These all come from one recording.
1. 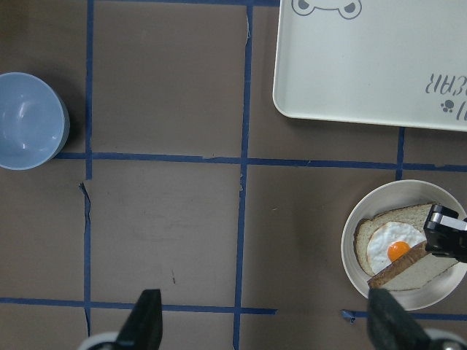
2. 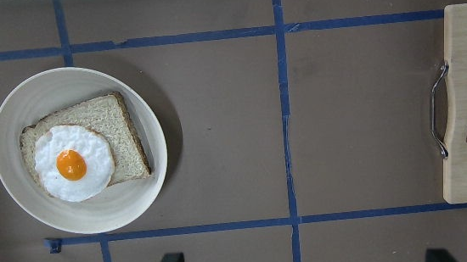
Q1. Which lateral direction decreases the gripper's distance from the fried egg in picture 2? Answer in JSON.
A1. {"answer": "left"}

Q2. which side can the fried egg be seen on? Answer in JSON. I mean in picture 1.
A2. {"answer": "right"}

